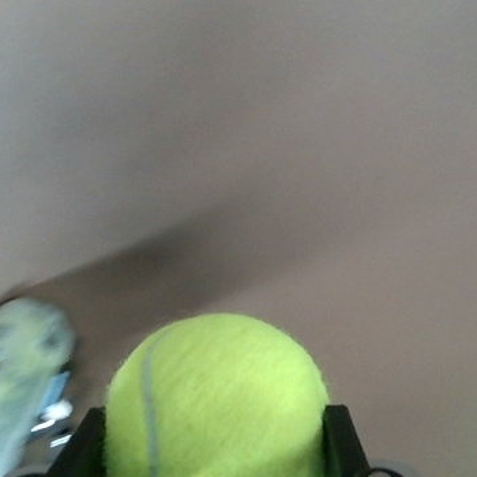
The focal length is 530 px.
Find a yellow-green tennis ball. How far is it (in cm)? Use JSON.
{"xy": [214, 458], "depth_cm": 12.5}
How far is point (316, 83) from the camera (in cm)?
34.3
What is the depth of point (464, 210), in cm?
39.0
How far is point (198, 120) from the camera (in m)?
0.359
